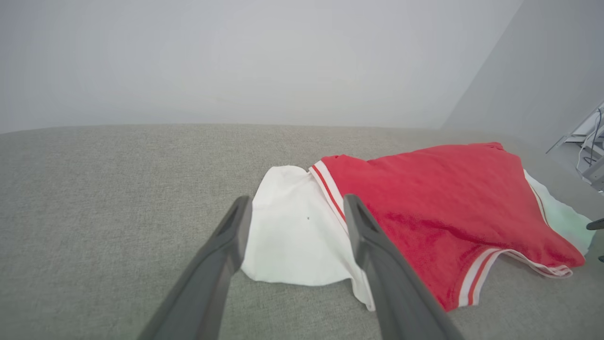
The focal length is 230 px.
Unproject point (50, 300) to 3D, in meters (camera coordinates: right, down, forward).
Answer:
(-0.179, 0.099, 0.153)

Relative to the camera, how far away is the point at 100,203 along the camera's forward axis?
214 millimetres

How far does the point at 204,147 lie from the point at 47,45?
334 mm

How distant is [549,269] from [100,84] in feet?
2.273

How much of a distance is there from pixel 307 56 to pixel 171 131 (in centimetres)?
30.6

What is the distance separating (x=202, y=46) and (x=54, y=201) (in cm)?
32.4

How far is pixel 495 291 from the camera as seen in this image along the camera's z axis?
8.07 inches

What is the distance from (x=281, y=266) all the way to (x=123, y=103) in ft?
1.507

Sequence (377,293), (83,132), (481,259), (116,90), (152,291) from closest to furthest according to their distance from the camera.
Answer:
(377,293)
(152,291)
(481,259)
(83,132)
(116,90)

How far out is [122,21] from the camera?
1.175 feet

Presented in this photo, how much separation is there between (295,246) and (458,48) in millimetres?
646

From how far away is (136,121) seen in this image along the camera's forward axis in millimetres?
471

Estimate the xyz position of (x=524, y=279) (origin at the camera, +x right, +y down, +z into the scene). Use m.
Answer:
(0.220, 0.116, 0.217)

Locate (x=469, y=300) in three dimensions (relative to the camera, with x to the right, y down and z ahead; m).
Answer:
(0.141, 0.115, 0.188)

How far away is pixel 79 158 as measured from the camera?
256 mm

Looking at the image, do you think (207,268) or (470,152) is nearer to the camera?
(207,268)

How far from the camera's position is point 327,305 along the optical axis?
17.5 cm

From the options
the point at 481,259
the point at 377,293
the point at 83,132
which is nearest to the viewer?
the point at 377,293

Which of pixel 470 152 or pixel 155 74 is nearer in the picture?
pixel 470 152

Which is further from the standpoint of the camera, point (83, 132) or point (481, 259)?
point (83, 132)

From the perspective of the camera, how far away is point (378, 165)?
277 millimetres

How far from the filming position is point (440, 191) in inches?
10.09

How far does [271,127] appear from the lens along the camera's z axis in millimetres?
349
